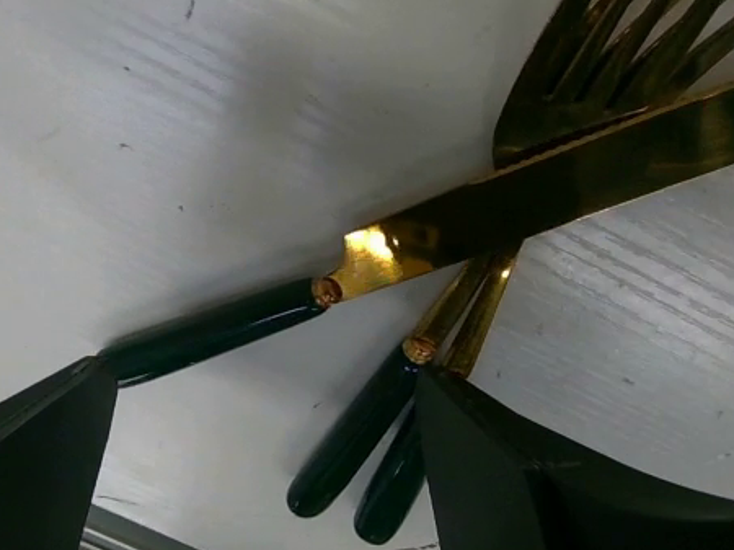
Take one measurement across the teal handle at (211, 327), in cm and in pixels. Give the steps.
Actual size ≈ 1.2 cm
Edges: (206, 312), (221, 353)
Size in the image = √((221 − 206)² + (353 − 312)²) = 44 px
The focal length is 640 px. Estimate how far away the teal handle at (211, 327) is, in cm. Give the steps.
Distance = focal length × actual size ÷ size in the image = 640 × 1.2 ÷ 44 = 17.5 cm
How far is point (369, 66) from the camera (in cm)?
12.7
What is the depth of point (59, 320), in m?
0.20
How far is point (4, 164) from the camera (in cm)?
16.3
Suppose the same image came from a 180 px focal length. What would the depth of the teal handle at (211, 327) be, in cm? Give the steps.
Distance = focal length × actual size ÷ size in the image = 180 × 1.2 ÷ 44 = 4.9 cm
